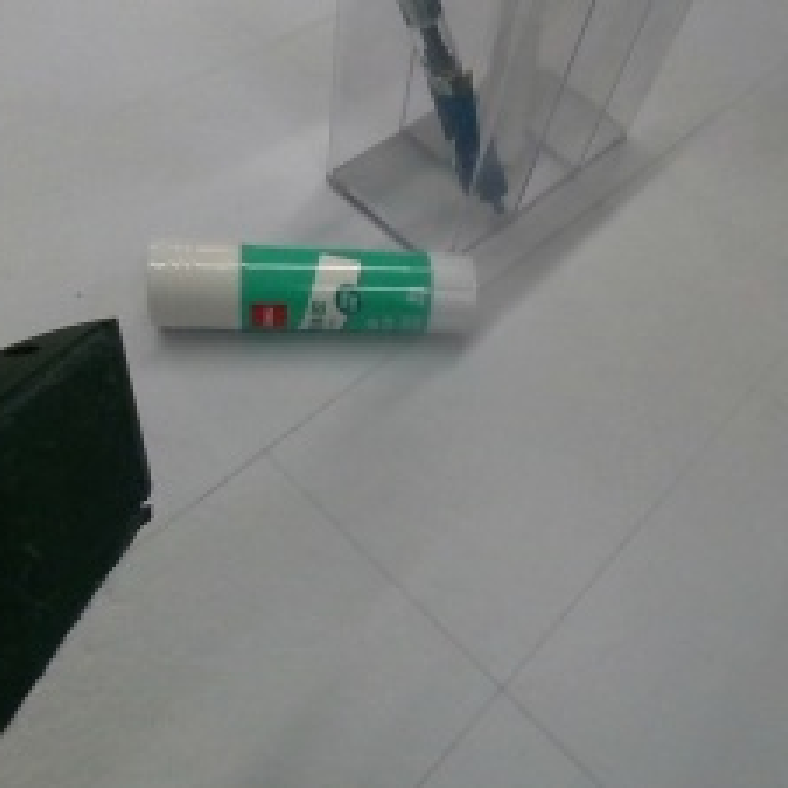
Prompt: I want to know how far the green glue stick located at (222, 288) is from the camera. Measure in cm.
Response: Somewhere near 21.6 cm.

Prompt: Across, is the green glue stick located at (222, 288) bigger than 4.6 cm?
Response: No

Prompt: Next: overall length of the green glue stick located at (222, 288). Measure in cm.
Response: I'd guess 9.4 cm.

